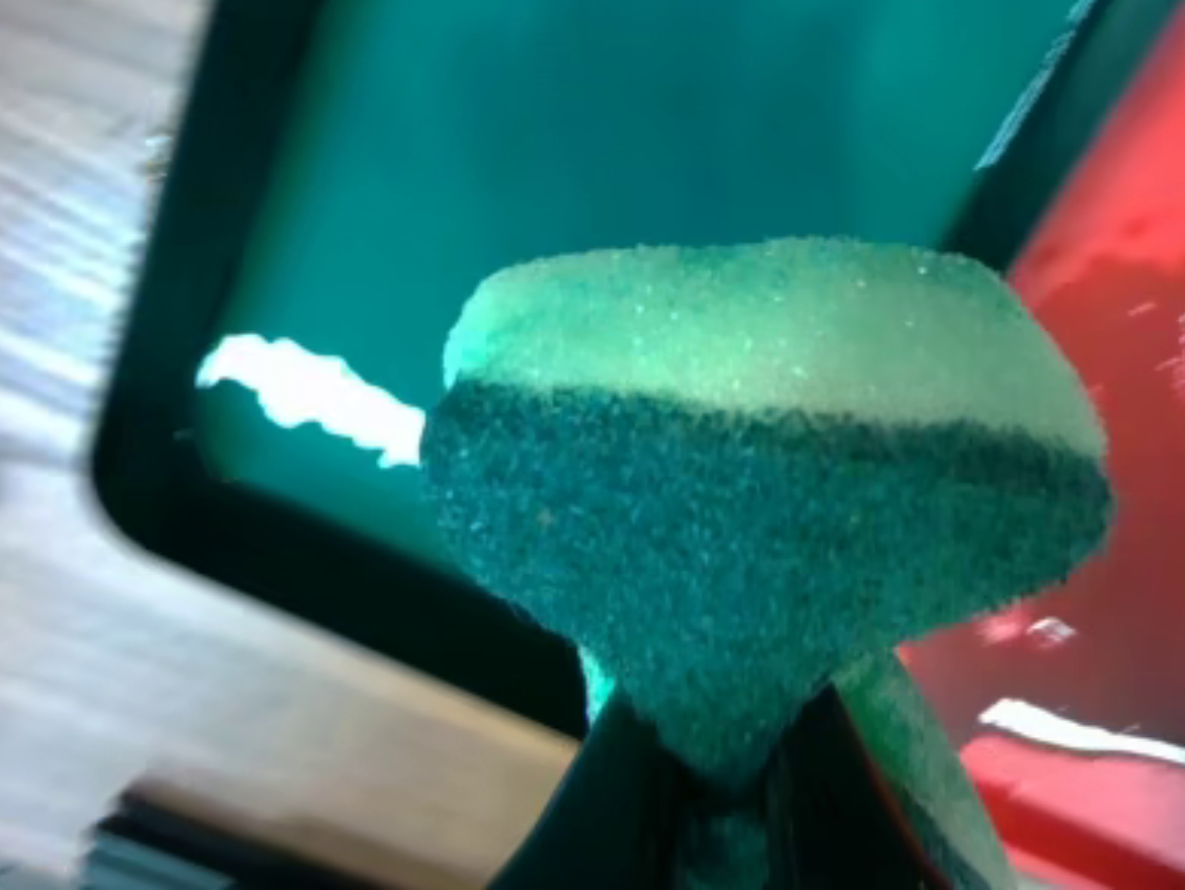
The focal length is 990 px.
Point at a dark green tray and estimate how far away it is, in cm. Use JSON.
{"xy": [806, 34], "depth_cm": 24.1}
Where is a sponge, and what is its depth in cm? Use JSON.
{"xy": [761, 451], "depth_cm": 6.5}
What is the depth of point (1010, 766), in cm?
31.7
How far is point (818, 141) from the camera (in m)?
0.25
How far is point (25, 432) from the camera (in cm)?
29.6
